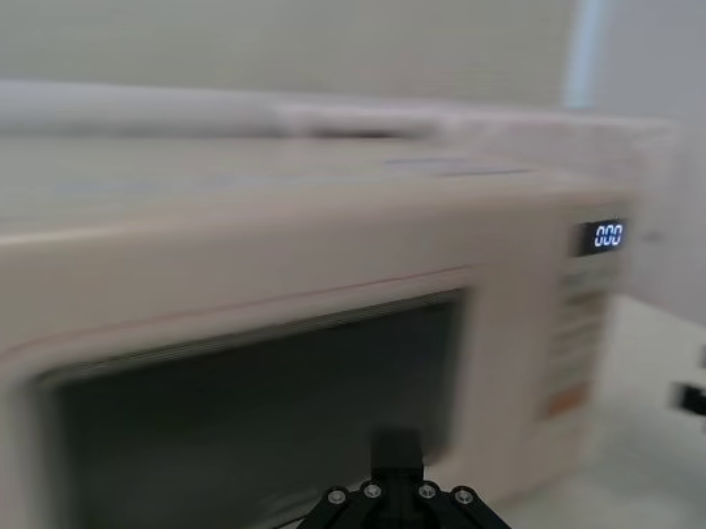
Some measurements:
Quick sanity check: the spot at pixel 337,69 more than 0.46 meters out from the camera? True or false? Answer: True.
Estimate how far the spot at pixel 271,405 lies from the spot at pixel 160,498 in the physical scene. Report lengths in meters. Answer in a sentence. Answer: I'd say 0.062 meters.
What is the depth value of the spot at pixel 160,498? Report lengths in meters. Answer in a sentence. Answer: It's roughly 0.233 meters from the lens.
what depth is the spot at pixel 204,421 at
Report lengths in meters. Tell me briefly. Answer: 0.232 meters.
Camera distance of the spot at pixel 688,133? Report lengths in meters. Answer in a sentence. Answer: The spot at pixel 688,133 sits about 0.856 meters away.
quick q: the spot at pixel 271,405 under 0.1 meters from the cam? True or false? Answer: False.
